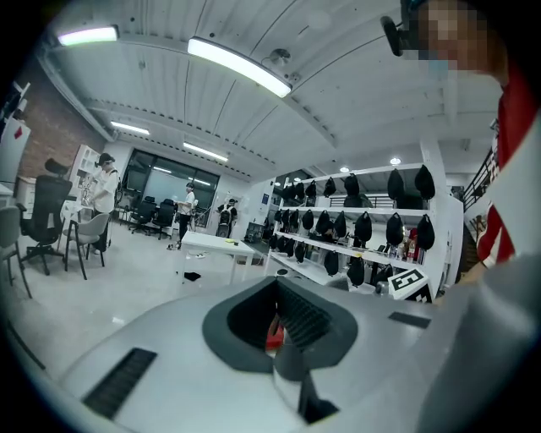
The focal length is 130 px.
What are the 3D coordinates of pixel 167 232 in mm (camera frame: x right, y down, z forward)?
(-3414, 592, 3419)

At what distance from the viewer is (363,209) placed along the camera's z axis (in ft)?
3.571

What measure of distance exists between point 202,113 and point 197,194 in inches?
108.49

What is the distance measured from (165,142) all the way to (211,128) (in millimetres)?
2196

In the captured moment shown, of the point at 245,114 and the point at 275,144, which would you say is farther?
the point at 275,144

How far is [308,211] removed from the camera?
1.624m

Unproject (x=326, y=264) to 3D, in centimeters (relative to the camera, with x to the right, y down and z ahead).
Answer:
(53.1, 49.6, 117.7)

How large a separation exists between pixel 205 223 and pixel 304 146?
403.9cm

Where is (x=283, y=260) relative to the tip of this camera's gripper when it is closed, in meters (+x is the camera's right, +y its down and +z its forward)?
(0.140, 0.624, 1.694)

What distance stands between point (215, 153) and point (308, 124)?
93.20 inches

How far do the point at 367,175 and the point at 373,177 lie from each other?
7.5 cm

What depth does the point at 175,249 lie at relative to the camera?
256.7 cm

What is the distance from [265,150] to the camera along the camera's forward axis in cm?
298.9

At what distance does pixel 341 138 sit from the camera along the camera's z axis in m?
1.964

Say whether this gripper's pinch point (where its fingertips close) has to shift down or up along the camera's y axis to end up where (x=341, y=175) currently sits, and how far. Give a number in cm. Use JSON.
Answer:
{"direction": "up", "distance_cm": 51.3}

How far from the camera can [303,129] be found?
2043mm

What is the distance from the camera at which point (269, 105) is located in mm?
1645

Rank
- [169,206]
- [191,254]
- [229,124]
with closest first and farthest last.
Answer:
[229,124] → [191,254] → [169,206]

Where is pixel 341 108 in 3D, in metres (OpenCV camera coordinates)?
(0.964, -1.518, 1.385)

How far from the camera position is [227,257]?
3162 millimetres

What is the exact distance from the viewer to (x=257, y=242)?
189.91 inches

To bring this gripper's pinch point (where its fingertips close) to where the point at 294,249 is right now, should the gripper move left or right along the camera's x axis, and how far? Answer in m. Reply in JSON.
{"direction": "right", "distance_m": 0.284}

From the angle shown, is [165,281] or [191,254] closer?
[165,281]

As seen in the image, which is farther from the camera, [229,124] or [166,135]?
[166,135]

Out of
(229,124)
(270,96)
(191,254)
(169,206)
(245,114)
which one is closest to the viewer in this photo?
(270,96)

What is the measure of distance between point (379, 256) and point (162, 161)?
5670mm

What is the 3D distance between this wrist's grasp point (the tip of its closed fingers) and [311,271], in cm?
158.8
